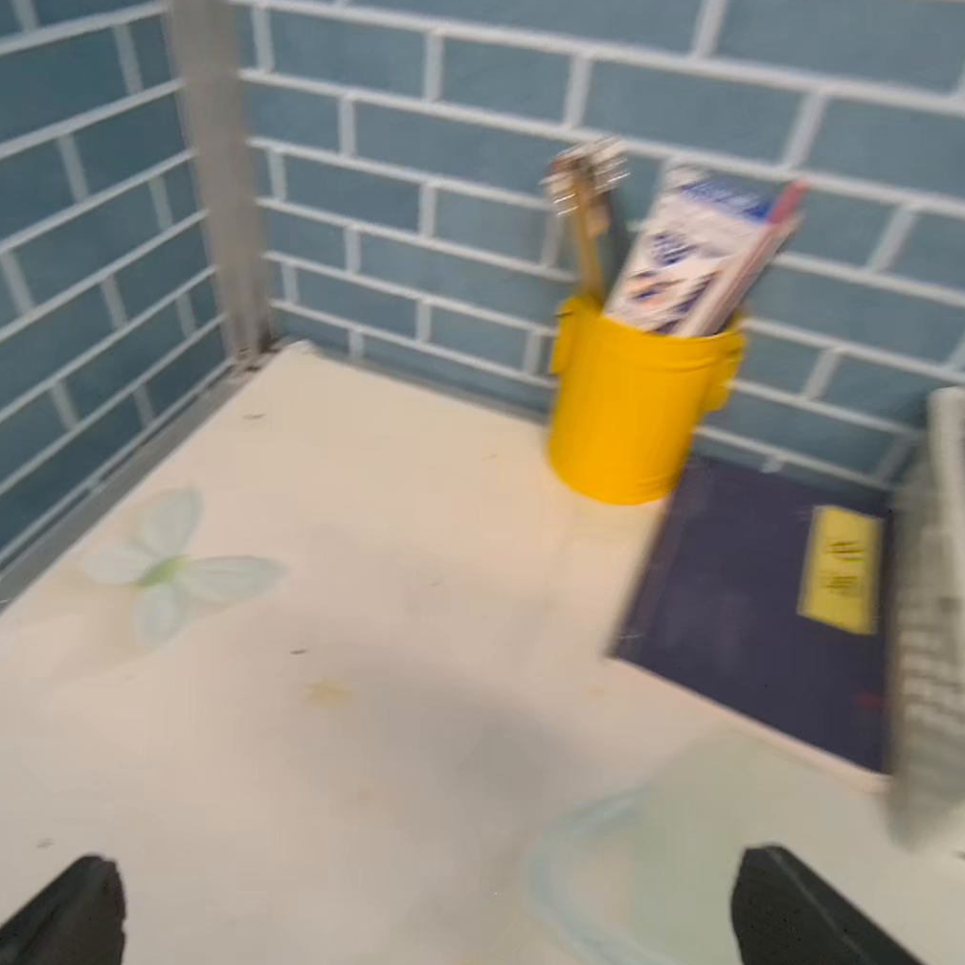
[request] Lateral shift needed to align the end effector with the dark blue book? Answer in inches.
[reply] It comes to 7 inches right.
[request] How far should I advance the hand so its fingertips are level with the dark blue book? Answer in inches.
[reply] 9 inches ahead.
